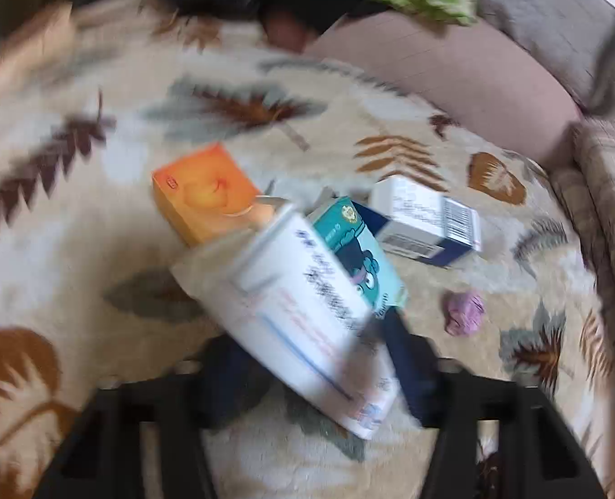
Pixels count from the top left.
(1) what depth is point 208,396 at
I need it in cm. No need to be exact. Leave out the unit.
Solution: 6
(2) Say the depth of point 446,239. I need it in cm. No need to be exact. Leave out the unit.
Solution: 16
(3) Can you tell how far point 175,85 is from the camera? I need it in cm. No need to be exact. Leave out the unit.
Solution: 21
